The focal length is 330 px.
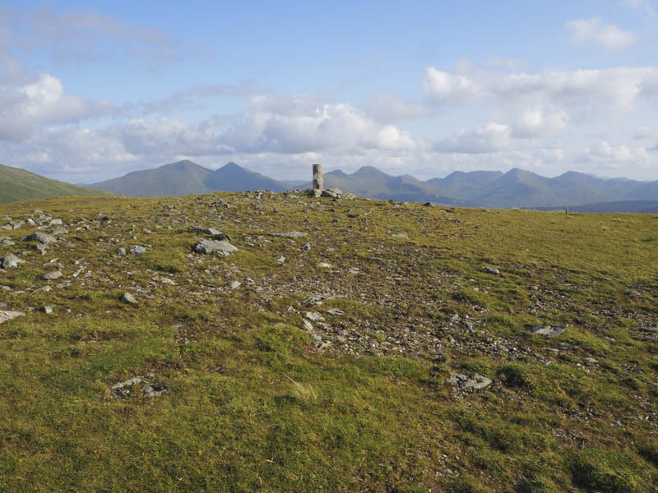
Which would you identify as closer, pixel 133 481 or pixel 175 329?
pixel 133 481

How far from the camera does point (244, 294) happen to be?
54.6 ft

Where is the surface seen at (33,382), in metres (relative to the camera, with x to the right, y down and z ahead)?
(-8.23, 3.79, 9.27)

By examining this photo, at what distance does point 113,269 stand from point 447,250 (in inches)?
927

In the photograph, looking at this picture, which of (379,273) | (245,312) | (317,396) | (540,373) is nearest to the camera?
(317,396)

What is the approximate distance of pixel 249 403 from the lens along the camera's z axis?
920 cm

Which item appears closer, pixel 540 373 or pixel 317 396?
pixel 317 396

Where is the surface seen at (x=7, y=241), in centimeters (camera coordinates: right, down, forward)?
(-1863, -26, 1931)

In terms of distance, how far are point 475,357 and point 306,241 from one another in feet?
56.9

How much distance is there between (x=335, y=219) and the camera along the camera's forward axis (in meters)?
36.8

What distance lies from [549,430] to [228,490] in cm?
861

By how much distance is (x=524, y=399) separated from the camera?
10562 millimetres

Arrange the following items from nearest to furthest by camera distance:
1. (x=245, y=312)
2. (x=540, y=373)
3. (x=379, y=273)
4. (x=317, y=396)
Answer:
1. (x=317, y=396)
2. (x=540, y=373)
3. (x=245, y=312)
4. (x=379, y=273)

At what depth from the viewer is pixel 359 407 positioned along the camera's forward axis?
9.45m

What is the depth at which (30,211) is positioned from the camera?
35.8 m

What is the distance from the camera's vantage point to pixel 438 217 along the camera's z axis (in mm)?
42438

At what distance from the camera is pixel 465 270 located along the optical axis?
75.3ft

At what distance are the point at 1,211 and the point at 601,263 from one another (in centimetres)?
6357

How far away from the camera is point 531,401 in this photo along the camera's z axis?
1048 cm

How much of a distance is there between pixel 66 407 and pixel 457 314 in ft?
50.2

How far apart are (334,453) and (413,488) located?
1.86m

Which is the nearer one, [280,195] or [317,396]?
[317,396]

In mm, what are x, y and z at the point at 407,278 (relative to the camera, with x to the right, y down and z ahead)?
(5028, 2027, 21312)
